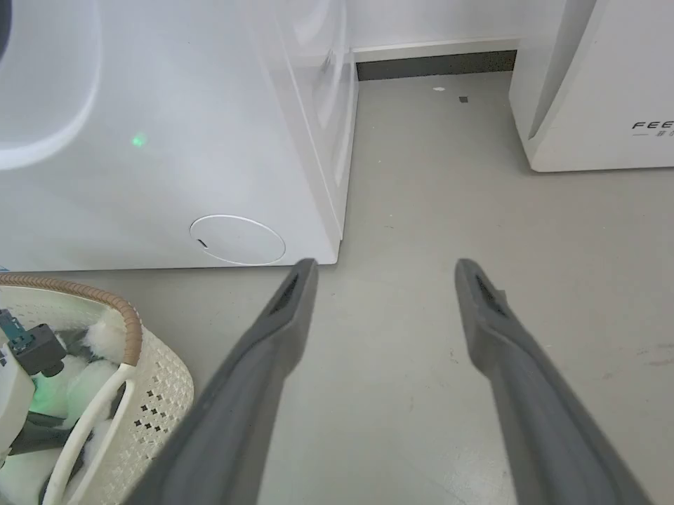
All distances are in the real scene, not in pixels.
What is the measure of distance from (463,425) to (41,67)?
1.671 feet

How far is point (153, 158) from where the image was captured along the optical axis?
1.128ft

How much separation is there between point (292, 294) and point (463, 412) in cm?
34.9

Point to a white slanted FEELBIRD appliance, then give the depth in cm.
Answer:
(669, 84), 36.1 cm

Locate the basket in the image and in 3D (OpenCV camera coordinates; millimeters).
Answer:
[129, 323], at (-184, 64, 330)

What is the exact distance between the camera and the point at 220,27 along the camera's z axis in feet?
0.767

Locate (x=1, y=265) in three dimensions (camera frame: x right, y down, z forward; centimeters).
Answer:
(-52.2, 2.0, 58.2)

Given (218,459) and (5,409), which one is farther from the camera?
(5,409)

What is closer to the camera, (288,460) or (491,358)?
(491,358)

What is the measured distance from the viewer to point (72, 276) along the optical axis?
23.49 inches

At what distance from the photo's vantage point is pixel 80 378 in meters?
0.376

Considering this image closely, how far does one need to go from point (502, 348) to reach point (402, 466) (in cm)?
34.3

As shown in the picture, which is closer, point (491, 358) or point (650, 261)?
point (491, 358)

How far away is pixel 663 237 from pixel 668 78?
0.212 meters

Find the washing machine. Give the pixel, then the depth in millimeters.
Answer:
(143,141), 327 millimeters

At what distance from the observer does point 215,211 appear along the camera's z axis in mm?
406

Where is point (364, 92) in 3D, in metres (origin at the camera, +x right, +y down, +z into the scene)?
(0.062, -0.362, 0.774)

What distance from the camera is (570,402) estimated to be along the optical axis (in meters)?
0.061

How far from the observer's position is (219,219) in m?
0.416

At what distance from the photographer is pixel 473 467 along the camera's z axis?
1.105 ft
